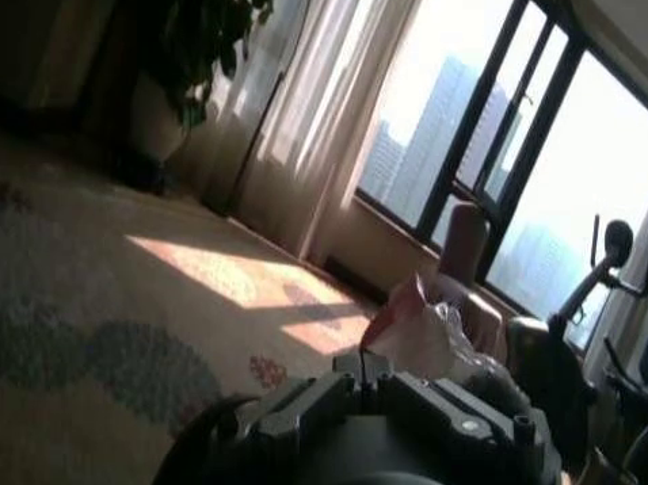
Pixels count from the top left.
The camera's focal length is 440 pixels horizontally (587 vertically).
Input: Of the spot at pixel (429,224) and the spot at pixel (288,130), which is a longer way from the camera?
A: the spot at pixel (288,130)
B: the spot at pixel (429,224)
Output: B
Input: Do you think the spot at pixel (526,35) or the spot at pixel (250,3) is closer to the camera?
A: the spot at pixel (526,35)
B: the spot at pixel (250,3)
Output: B
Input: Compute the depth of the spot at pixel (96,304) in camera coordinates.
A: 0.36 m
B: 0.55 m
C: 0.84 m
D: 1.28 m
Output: D
